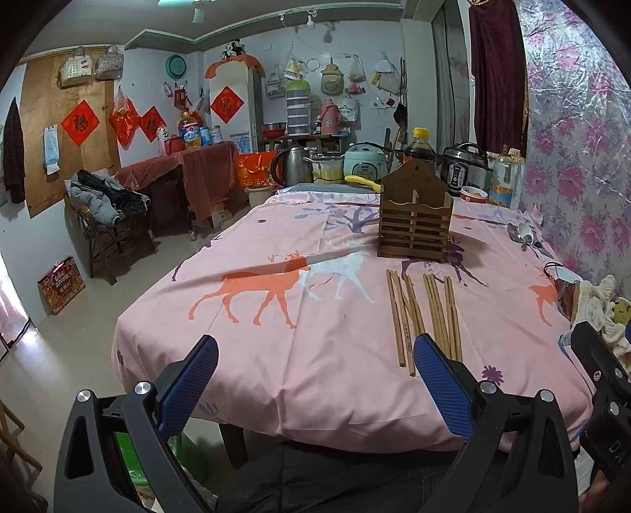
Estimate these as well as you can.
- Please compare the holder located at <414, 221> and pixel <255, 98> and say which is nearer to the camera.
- the holder located at <414, 221>
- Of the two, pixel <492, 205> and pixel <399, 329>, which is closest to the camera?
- pixel <399, 329>
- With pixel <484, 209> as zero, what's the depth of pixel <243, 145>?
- 1594 millimetres
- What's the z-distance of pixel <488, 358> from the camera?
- 249 millimetres
